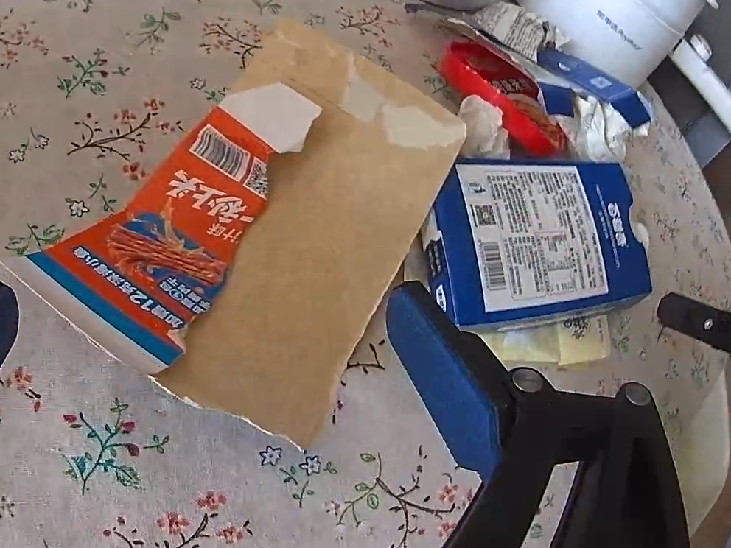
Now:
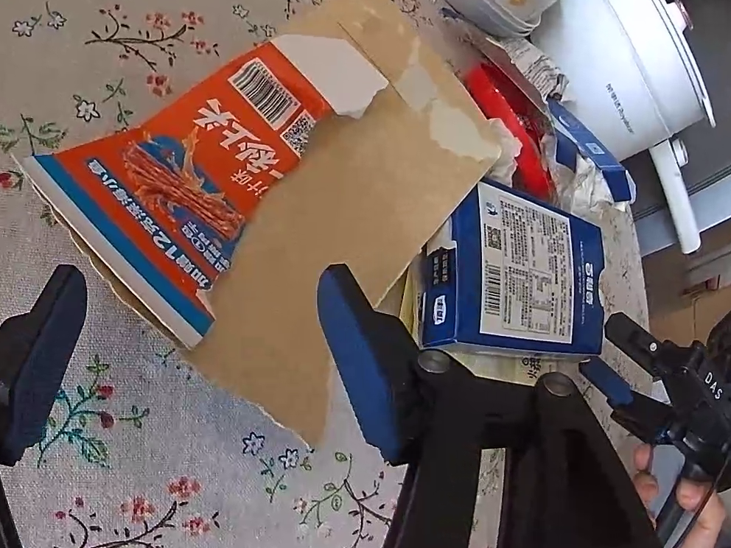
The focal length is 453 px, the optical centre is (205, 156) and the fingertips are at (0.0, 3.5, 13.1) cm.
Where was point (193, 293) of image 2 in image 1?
[165, 334]
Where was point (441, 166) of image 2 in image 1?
[408, 164]
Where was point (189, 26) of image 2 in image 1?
[152, 112]
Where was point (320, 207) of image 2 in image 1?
[296, 236]
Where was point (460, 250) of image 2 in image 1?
[447, 237]
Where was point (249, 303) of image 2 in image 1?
[235, 335]
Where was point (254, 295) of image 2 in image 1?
[241, 327]
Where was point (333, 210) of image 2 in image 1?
[309, 235]
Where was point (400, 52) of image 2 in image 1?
[338, 73]
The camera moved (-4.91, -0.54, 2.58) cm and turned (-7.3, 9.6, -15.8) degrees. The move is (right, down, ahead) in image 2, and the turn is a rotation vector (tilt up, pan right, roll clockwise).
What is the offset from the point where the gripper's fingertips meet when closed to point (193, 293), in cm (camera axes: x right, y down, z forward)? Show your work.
Match in image 1: (165, 334)
Lens distortion: small
With the camera's turn undone = (165, 334) rotated by (7.3, -9.6, 15.8) degrees = (51, 248)
Parallax in x = 51 - 193 = -142 px
Pixels from centre = 51 - 205 = -154 px
Depth = (focal length · move right - pixels from centre · move ahead) / parallax = (453 · (-4.91) - (-154) · 2.58) / (-142) = (-2224.23 - (-397.32)) / (-142) = -1826.91 / (-142) = 12.9 cm
Right of the camera = (x - centre x) · depth / focal length = (193 - 205) · 12.9 / 453 = -0.3 cm
Down from the camera = (y - centre y) · depth / focal length = (293 - 156) · 12.9 / 453 = 3.9 cm
Offset = (right, down, depth) - fingertips = (-0.3, 3.9, 12.9) - (0.0, 3.5, 13.1) = (-0.3, 0.4, -0.2) cm
Between the fingers? yes
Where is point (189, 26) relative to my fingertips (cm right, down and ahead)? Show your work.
Match in image 1: (152, 112)
Lens distortion: small
With the camera's turn undone = (152, 112) rotated by (7.3, -9.6, 15.8) degrees = (95, 26)
Parallax in x = 95 - 189 = -94 px
Pixels from centre = 95 - 205 = -110 px
Depth = (focal length · move right - pixels from centre · move ahead) / parallax = (453 · (-4.91) - (-110) · 2.58) / (-94) = (-2224.23 - (-283.8)) / (-94) = -1940.43 / (-94) = 20.6 cm
Right of the camera ≈ -0.8 cm
Down from the camera ≈ -6.1 cm
Offset = (right, down, depth) - fingertips = (-0.8, -6.1, 20.6) - (0.0, 3.5, 13.1) = (-0.8, -9.6, 7.5) cm
Between the fingers? no
